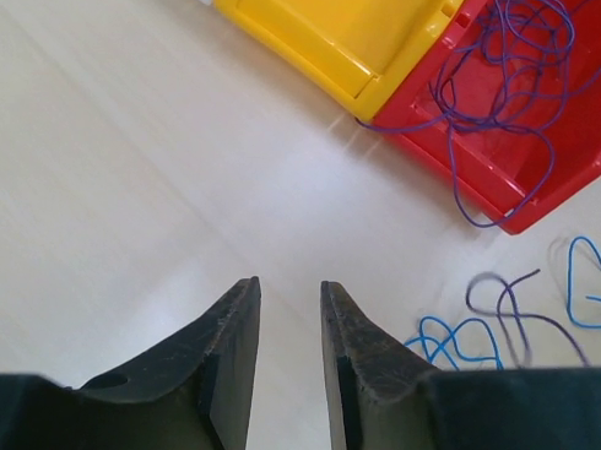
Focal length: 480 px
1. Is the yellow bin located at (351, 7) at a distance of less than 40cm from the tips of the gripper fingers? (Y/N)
Y
